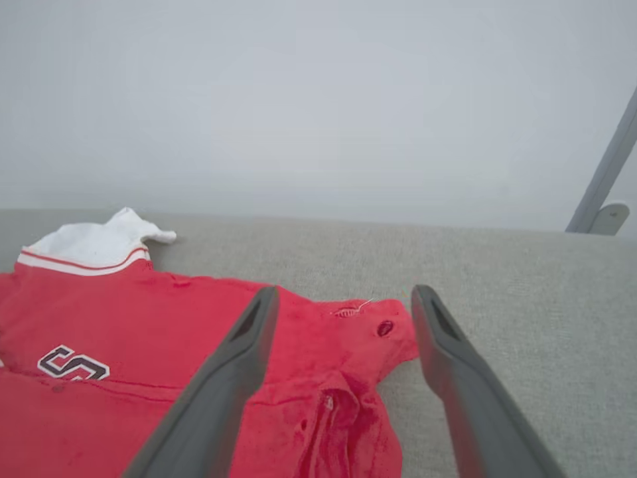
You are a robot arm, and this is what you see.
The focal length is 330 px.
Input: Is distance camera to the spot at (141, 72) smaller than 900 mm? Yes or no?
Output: Yes
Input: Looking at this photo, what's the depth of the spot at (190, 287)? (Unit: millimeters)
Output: It's about 307 mm away.
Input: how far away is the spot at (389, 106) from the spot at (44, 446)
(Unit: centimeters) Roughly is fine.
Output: 44 cm or so.
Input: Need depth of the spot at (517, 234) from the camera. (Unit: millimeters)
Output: It's 332 mm away.
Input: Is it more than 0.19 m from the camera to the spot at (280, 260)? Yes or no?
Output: Yes
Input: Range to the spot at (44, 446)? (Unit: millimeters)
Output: It's 209 mm away.
